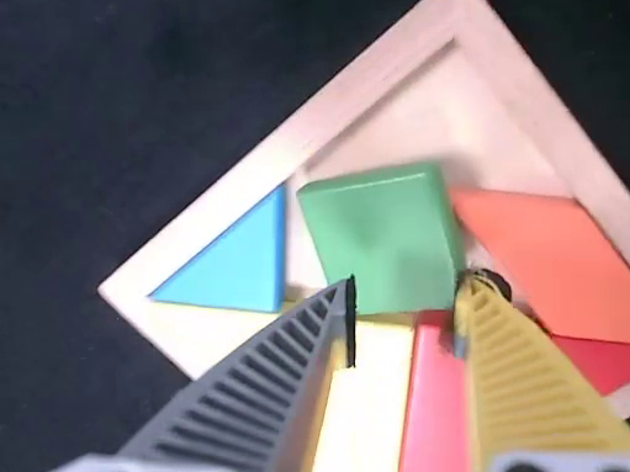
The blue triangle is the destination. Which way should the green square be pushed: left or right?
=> left
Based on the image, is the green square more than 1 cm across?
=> yes
